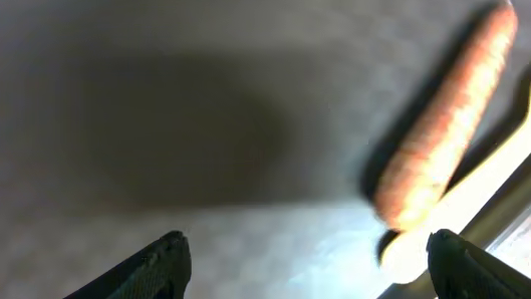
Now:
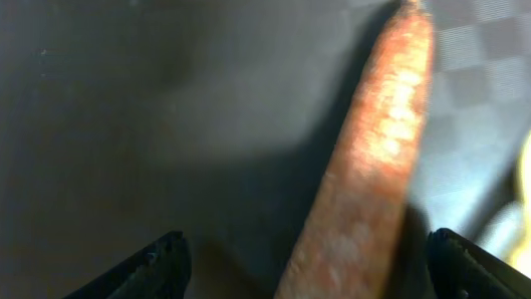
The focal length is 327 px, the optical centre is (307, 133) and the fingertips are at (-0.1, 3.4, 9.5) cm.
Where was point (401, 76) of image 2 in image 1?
[498, 38]
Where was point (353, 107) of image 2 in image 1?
[469, 49]
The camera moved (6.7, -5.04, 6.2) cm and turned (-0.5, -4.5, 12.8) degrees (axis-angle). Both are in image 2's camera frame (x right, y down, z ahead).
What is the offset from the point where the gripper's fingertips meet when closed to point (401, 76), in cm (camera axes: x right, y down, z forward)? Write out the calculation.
Same point in image 1: (498, 38)
Lens distortion: small
Corrected for the turn = (498, 38) rotated by (0.5, 4.5, -12.8) degrees = (507, -15)
Parallax in x = 507 - 401 = 106 px
Pixels from centre = 507 - 307 = 200 px
Depth = (focal length * move right - pixels from centre * move ahead) / parallax = (327 * 6.7 - 200 * 6.2) / 106 = (2190.9 - 1240) / 106 = 950.9 / 106 = 9.0 cm
Right of the camera = (x - centre x) * depth / focal length = (401 - 307) * 9.0 / 327 = 2.6 cm
Down from the camera = (y - centre y) * depth / focal length = (76 - 133) * 9.0 / 327 = -1.6 cm
From the fingertips = (right, down, depth) - fingertips = (2.6, -1.6, 9.0) - (-0.1, 3.4, 9.5) = (2.7, -5.0, -0.5) cm
Would the fingertips close on that exact spot? no
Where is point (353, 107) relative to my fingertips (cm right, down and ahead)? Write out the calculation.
Same point in image 1: (469, 49)
Lens distortion: small
Corrected for the turn = (469, 49) rotated by (0.5, 4.5, -12.8) degrees = (478, 4)
Parallax in x = 478 - 353 = 125 px
Pixels from centre = 478 - 307 = 171 px
Depth = (focal length * move right - pixels from centre * move ahead) / parallax = (327 * 6.7 - 171 * 6.2) / 125 = (2190.9 - 1060.2) / 125 = 1130.7 / 125 = 9.0 cm
Right of the camera = (x - centre x) * depth / focal length = (353 - 307) * 9.0 / 327 = 1.3 cm
Down from the camera = (y - centre y) * depth / focal length = (107 - 133) * 9.0 / 327 = -0.7 cm
From the fingertips = (right, down, depth) - fingertips = (1.3, -0.7, 9.0) - (-0.1, 3.4, 9.5) = (1.4, -4.1, -0.5) cm
Would the fingertips close on that exact spot? no
